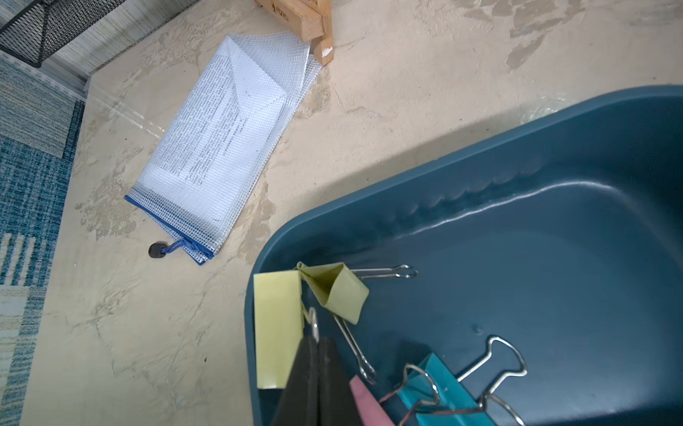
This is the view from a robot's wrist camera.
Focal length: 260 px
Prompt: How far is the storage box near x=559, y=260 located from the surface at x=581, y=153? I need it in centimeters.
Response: 5.8 cm

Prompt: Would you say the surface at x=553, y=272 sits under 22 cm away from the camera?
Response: yep

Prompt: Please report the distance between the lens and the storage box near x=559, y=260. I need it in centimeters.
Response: 16.3 cm

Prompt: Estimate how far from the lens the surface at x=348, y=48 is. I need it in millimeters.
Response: 254 mm

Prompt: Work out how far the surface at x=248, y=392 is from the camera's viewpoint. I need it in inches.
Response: 7.6 in

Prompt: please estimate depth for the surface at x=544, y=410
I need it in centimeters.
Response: 14.8 cm

